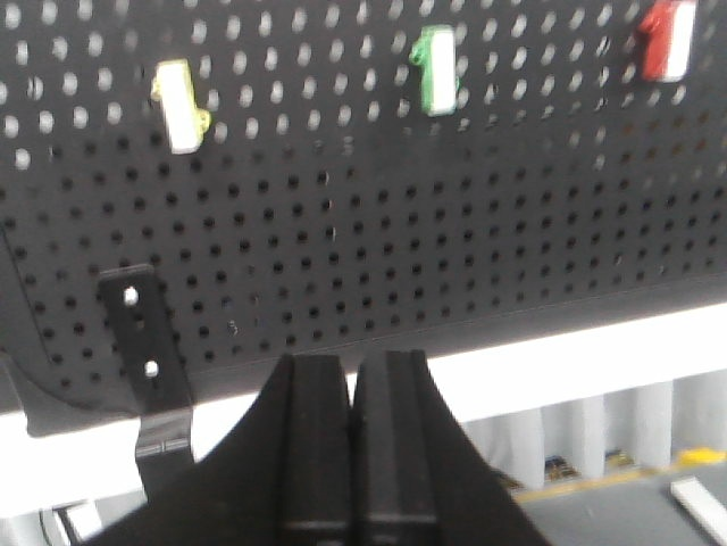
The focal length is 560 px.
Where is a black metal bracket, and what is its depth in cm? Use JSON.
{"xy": [132, 296], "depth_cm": 29.7}
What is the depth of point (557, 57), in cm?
29.2
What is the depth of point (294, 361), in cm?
10.8
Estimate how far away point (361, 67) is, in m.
0.279
